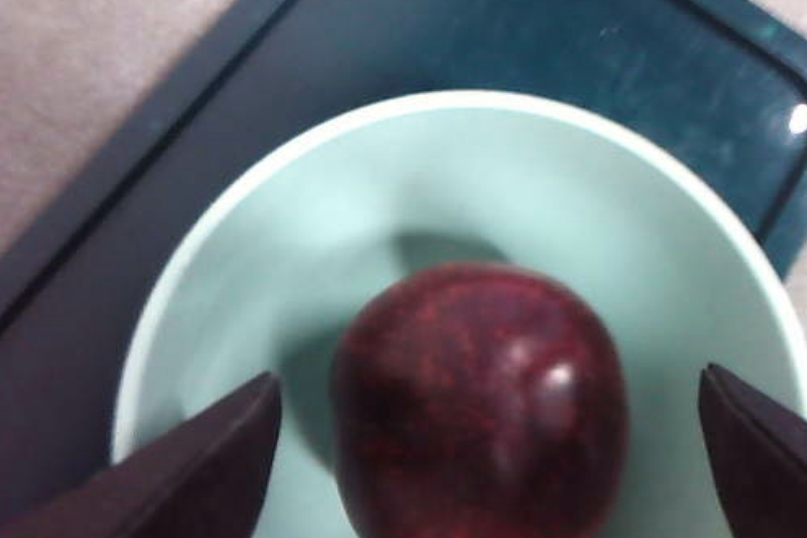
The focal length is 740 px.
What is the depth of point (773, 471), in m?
0.095
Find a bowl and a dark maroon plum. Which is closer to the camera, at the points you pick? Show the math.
Bowl: pixel (406, 185), depth ~ 16.1 cm
Dark maroon plum: pixel (478, 390), depth ~ 12.3 cm
Comparison: 12.3 < 16.1
Closer to the camera: dark maroon plum
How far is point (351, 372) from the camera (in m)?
0.131
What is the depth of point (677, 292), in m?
0.155
